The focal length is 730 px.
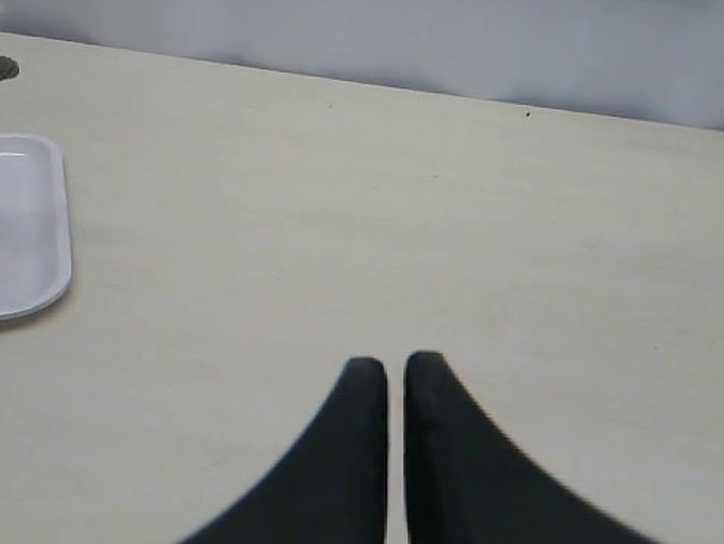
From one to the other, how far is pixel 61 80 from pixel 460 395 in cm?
59.3

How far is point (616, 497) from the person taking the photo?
338 millimetres

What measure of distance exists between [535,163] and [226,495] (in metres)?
0.391

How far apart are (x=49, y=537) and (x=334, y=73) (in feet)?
1.630

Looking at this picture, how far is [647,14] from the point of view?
636 millimetres

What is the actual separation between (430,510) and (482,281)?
1.236 feet

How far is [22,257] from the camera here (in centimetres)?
41.5

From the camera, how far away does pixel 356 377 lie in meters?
0.107

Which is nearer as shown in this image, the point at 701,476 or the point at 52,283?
the point at 701,476

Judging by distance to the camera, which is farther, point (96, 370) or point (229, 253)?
point (229, 253)

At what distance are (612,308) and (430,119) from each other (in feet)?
0.849

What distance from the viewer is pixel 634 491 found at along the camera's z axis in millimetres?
342

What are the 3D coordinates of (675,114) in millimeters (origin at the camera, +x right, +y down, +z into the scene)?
(298, -150, 690)

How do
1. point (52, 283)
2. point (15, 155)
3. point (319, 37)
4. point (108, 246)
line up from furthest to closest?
point (319, 37) > point (15, 155) > point (108, 246) > point (52, 283)

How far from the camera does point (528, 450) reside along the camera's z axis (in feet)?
1.154

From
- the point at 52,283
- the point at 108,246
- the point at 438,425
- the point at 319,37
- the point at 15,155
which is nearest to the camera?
the point at 438,425

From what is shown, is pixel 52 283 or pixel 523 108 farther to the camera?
pixel 523 108

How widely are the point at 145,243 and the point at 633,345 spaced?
0.963ft

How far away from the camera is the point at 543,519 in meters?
0.069

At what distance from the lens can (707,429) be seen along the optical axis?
380 mm

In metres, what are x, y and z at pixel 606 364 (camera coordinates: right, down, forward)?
(0.136, 0.051, 0.409)

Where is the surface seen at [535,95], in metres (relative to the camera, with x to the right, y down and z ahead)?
(0.164, -0.167, 0.684)

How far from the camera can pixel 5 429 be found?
0.322m
